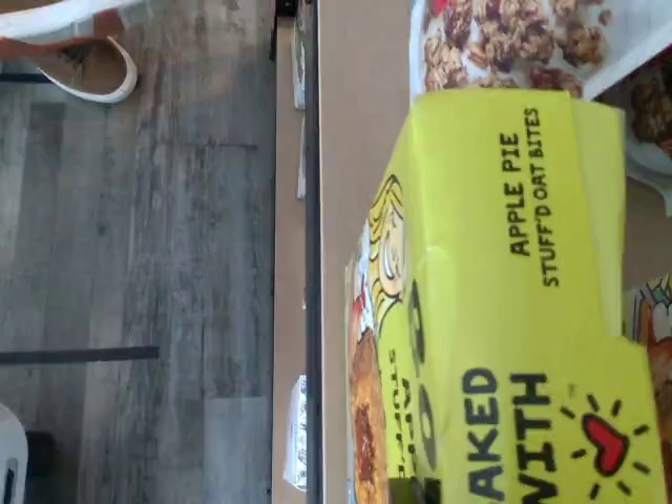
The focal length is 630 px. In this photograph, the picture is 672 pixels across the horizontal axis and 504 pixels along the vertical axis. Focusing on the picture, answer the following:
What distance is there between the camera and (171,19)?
1141mm

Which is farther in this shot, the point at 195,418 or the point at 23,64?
the point at 23,64

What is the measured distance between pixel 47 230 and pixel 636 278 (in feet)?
3.020

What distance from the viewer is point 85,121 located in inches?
41.81

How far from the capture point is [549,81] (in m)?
0.234

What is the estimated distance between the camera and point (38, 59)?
39.77 inches

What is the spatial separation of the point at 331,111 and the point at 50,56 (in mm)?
868

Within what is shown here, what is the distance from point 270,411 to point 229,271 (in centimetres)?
23.1

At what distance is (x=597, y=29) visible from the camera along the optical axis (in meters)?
0.206

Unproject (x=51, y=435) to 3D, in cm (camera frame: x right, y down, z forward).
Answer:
(-42.1, 24.6, 91.6)

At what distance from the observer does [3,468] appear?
61.6 centimetres

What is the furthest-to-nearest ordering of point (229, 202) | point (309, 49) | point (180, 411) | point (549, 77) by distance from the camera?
point (229, 202) → point (180, 411) → point (309, 49) → point (549, 77)

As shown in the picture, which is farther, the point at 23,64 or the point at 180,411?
the point at 23,64

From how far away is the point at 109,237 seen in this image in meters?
1.009

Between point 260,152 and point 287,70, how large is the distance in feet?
0.468

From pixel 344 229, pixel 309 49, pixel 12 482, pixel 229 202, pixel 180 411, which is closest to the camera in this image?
pixel 344 229

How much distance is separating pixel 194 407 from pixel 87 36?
1.936 feet

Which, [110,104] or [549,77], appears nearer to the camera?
[549,77]

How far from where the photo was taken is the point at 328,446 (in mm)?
269

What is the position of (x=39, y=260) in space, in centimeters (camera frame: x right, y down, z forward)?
(-47.2, -0.4, 98.5)

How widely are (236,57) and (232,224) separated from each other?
12.45 inches

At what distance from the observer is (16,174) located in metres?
1.021

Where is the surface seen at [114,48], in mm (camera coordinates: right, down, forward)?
(-373, -348, 1035)
